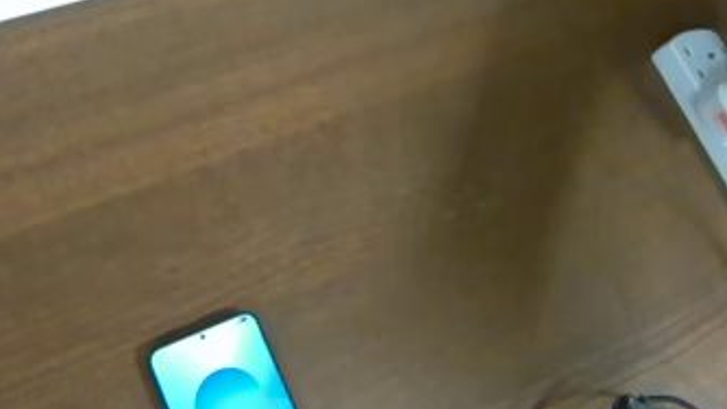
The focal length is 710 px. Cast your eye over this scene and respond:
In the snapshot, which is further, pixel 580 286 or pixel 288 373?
pixel 580 286

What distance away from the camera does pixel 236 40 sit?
0.528 m

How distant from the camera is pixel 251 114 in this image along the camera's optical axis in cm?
51.2

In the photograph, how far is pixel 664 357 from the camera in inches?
22.42

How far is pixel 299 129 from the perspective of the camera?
0.522 metres

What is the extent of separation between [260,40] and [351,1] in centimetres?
8.9

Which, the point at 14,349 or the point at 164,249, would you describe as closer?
the point at 14,349

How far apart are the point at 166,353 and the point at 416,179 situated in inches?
8.94

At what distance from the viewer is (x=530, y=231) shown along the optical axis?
564 mm

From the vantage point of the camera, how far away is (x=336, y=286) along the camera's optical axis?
0.493 m

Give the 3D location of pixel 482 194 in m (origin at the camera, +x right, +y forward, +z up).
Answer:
(0.089, 0.560, 0.008)

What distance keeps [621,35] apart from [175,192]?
435 mm

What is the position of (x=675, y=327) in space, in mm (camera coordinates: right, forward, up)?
(241, 583, -96)

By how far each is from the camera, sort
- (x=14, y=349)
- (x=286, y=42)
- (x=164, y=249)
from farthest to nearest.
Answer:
(x=286, y=42) > (x=164, y=249) > (x=14, y=349)

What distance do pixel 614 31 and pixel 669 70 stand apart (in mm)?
58

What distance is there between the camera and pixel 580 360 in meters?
0.542

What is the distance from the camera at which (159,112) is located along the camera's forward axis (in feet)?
1.599

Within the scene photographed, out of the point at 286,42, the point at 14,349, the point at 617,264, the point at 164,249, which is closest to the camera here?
the point at 14,349

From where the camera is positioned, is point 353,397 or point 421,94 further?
point 421,94

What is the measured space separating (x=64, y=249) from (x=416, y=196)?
0.255 meters

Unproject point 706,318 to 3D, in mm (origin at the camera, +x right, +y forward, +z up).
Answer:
(270, 596, -91)

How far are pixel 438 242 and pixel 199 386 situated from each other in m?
0.205

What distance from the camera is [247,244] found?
0.480 m
